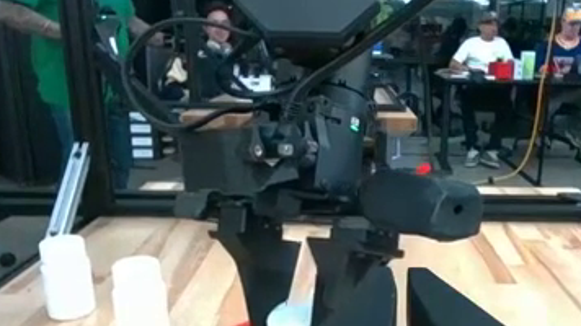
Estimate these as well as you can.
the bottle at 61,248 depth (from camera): 47.2 cm
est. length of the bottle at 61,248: 7.9 cm
